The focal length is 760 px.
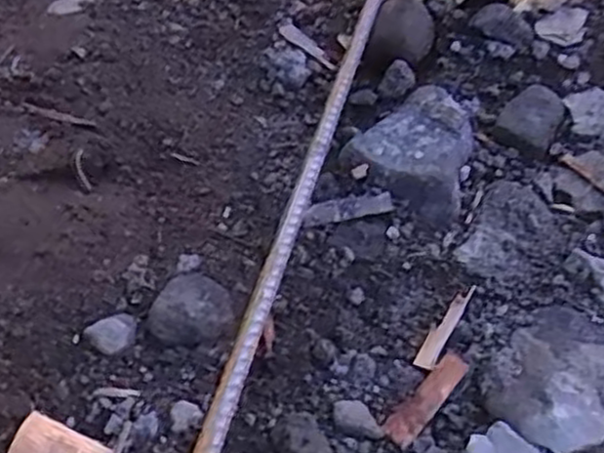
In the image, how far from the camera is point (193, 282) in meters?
0.436

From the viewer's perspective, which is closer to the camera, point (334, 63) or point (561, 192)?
point (561, 192)

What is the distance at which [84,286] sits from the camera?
440 millimetres

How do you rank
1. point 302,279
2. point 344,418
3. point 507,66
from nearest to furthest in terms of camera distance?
1. point 344,418
2. point 302,279
3. point 507,66

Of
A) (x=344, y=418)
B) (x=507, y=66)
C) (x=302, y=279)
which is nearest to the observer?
(x=344, y=418)

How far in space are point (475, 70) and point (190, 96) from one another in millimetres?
192

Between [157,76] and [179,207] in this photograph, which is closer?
[179,207]

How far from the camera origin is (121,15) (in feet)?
1.959

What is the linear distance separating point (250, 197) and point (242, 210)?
1.0 cm

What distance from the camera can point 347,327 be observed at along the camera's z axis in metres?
0.424

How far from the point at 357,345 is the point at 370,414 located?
3.8 cm

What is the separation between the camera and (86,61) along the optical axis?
54.6cm

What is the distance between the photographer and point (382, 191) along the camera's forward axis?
0.452 metres

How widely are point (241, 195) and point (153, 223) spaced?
0.055 meters

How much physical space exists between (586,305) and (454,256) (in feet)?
0.249

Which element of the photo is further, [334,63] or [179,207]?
[334,63]

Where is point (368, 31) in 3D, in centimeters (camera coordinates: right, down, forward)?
(4.5, -13.1, 51.1)

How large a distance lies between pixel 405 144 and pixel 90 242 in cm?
19.7

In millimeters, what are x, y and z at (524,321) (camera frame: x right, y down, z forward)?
(119, 51, 403)

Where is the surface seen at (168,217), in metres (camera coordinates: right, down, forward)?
(-0.080, -0.006, 0.462)

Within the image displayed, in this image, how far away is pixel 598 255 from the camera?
42.4cm

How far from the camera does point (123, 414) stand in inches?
15.92

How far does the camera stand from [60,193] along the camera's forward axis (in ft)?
1.566
